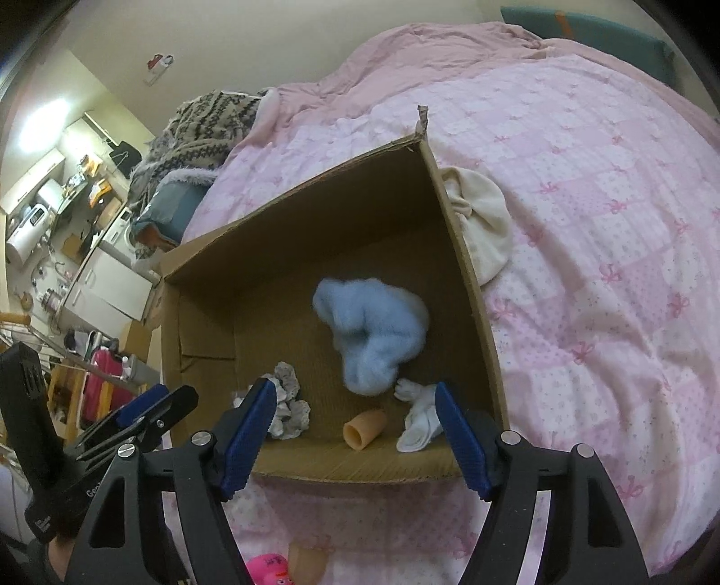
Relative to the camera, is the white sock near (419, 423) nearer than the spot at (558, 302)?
yes

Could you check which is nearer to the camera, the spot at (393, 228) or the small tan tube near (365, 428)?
the small tan tube near (365, 428)

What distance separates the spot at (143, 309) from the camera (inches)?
83.9 inches

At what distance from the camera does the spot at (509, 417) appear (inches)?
6.9 inches

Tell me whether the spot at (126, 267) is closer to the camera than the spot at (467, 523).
no

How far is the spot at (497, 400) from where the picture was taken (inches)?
4.2 inches

